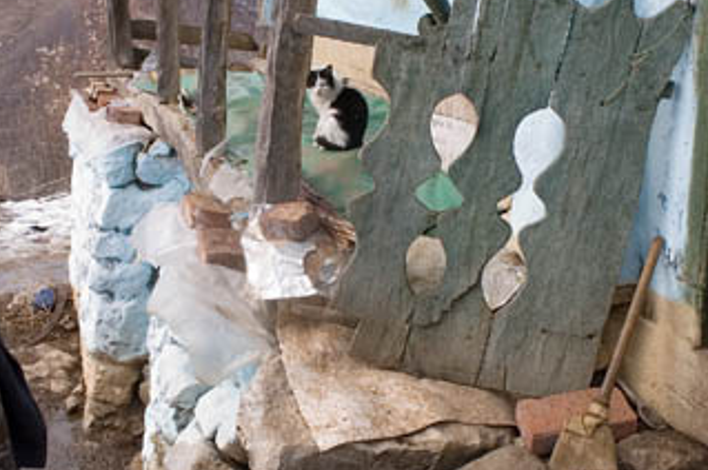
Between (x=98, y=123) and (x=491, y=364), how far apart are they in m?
3.93

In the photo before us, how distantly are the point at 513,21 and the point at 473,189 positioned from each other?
1.54 feet

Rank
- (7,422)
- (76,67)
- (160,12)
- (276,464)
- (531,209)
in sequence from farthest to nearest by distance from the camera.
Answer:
(76,67) > (160,12) > (531,209) > (276,464) > (7,422)

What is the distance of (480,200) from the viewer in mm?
3001

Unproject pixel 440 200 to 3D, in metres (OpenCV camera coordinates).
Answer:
(0.25, -0.10, 3.11)

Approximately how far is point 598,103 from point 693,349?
71 centimetres

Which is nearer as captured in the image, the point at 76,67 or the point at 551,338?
the point at 551,338

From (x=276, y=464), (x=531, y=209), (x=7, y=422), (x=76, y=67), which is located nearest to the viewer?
(x=7, y=422)

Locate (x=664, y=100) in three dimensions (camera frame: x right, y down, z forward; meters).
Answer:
(0.84, -0.37, 2.96)

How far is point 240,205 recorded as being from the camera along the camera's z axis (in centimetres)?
401

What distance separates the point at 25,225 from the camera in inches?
415

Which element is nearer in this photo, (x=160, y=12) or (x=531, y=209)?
(x=531, y=209)

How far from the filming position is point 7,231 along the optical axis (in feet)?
33.7

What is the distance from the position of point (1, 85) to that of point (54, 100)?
4.71 m

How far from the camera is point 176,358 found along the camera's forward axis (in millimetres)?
4551

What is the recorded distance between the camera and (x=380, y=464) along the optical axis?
288 cm

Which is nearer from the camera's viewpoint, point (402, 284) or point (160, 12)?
point (402, 284)

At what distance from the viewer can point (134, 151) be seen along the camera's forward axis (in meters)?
5.85

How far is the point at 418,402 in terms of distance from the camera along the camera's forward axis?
119 inches

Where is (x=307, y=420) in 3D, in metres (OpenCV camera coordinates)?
(-0.13, 0.52, 2.94)

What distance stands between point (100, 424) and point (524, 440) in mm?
3854

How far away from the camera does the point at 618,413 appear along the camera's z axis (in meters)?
2.96

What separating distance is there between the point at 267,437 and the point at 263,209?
894 mm
